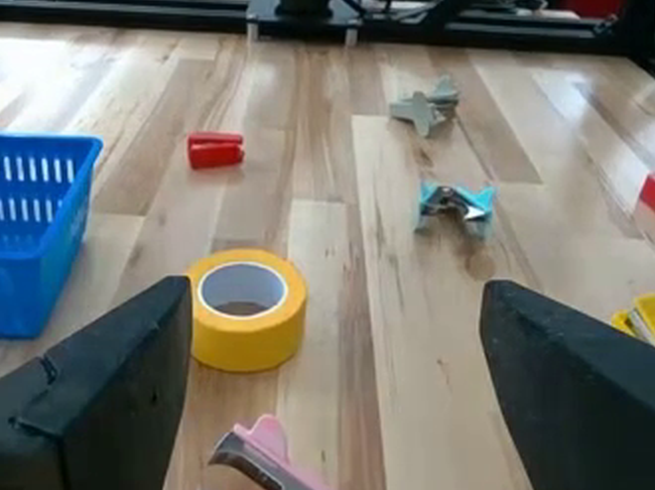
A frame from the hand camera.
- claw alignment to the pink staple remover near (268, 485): 1.5 centimeters to the left; 11.7 centimeters down.
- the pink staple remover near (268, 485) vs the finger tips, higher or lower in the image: Lower.
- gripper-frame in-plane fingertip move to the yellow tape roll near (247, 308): 2.8 centimeters to the left; 10.0 centimeters down.
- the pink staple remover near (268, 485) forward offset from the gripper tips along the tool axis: 8.7 centimeters.
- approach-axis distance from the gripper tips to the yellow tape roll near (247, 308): 18.6 centimeters.
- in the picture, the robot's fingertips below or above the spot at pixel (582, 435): Above.
